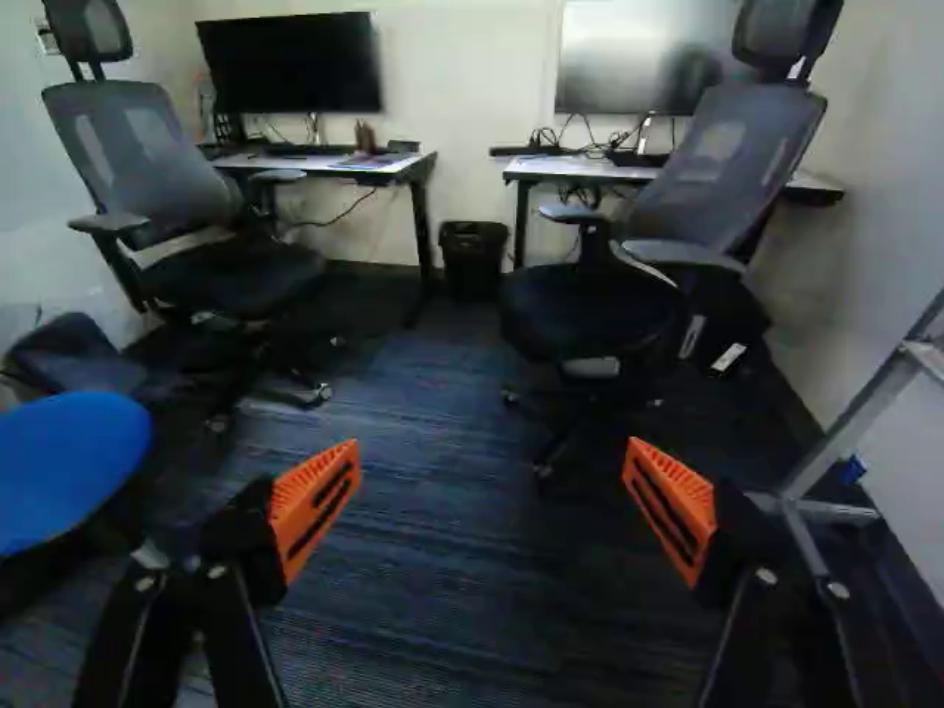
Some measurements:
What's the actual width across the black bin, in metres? Around 0.3 meters.
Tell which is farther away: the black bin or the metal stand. The black bin.
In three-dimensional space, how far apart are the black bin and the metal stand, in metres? Around 1.6 meters.
